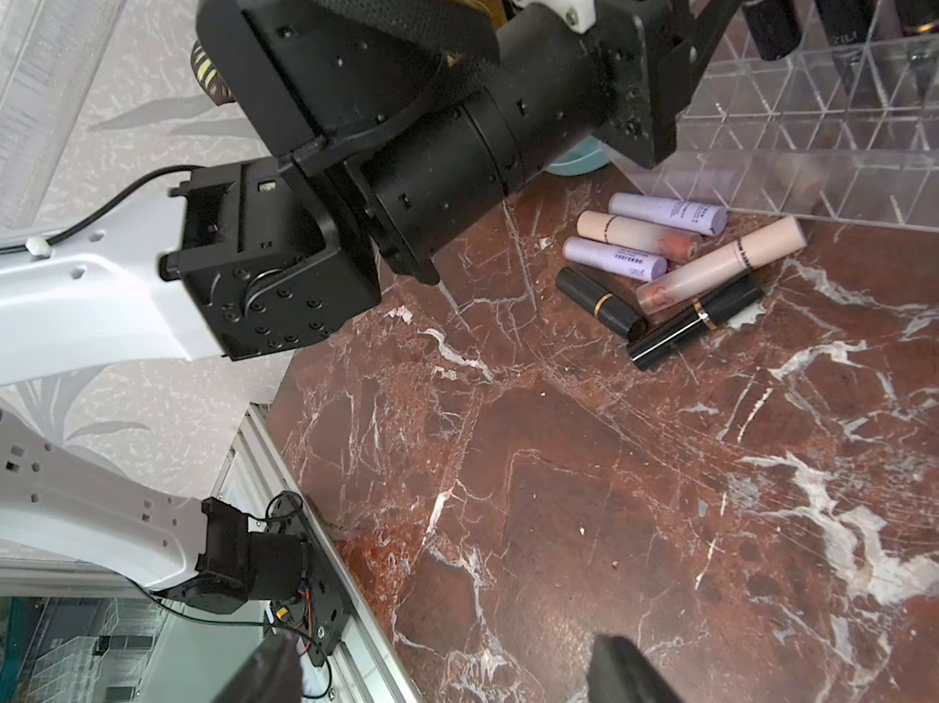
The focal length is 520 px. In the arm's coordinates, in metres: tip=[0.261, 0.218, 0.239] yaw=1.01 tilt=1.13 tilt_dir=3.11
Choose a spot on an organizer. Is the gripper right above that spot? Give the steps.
Organizer: at (897, 176)
Going straight down, the gripper lands at: (806, 635)
Gap right in the picture ≈ 0.089 m
Gap up in the picture ≈ 0.198 m
Picture right, in the arm's axes = (cos(yaw), sin(yaw)) = (cos(1.01), sin(1.01)) = (0.532, 0.847)
Picture up, in the arm's axes = (-sin(yaw), cos(yaw)) = (-0.847, 0.532)
Move = gap right · picture right + gap up · picture up = 0.089 · (0.532, 0.847) + 0.198 · (-0.847, 0.532) = (-0.120, 0.181) m
Goal = tip + move = (0.261, 0.218) + (-0.120, 0.181) = (0.141, 0.399) m
Length of the move = √((-0.120)² + 0.181²) = 0.217 m
Lined up (within 0.02 m)? 0.217 ≥ 0.02, so no
